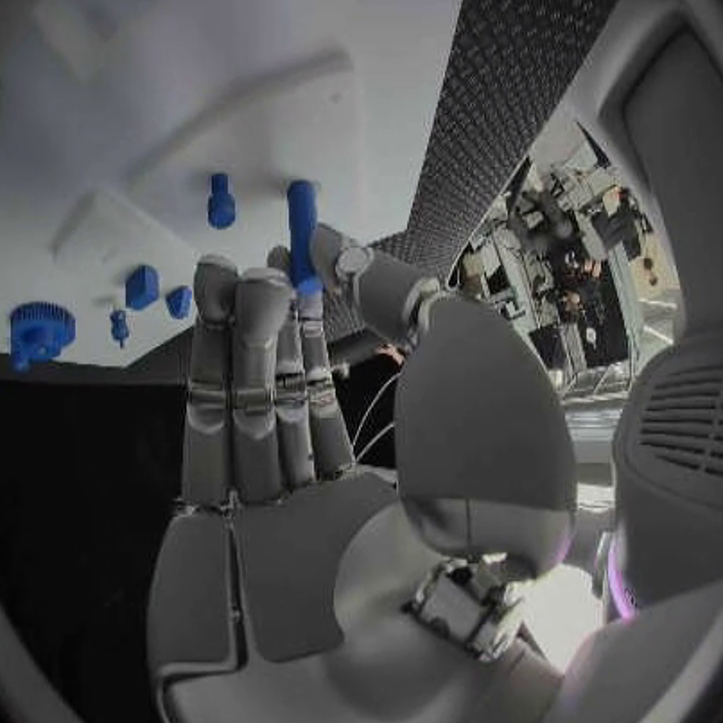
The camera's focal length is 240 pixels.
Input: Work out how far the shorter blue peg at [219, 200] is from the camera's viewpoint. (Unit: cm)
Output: around 8.5 cm
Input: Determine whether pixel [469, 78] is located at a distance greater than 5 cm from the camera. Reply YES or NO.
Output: YES
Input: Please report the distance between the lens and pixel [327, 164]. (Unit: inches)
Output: around 4.4 in
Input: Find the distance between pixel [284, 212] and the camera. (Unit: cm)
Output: around 13.5 cm
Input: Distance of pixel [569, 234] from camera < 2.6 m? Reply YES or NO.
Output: YES
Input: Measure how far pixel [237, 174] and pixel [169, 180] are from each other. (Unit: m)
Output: around 0.034 m
